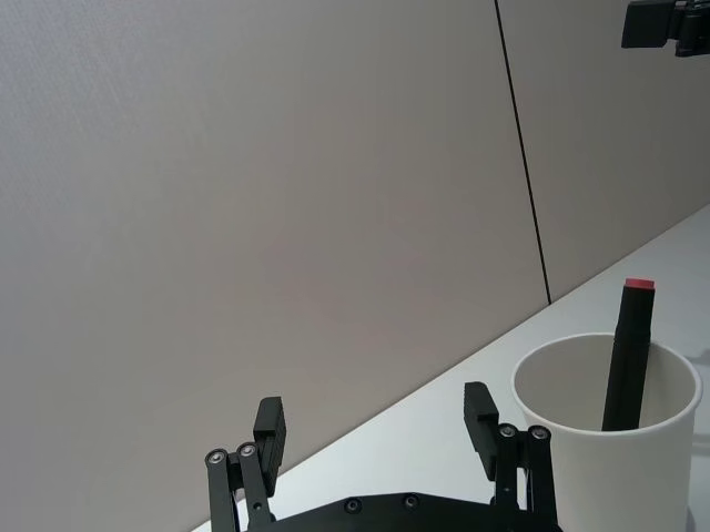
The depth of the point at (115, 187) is 0.30 m.
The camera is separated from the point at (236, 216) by 0.35 m.
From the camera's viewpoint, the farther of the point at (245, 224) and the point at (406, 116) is the point at (406, 116).
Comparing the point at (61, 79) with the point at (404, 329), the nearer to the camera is the point at (61, 79).
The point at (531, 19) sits 0.46 m from the camera.
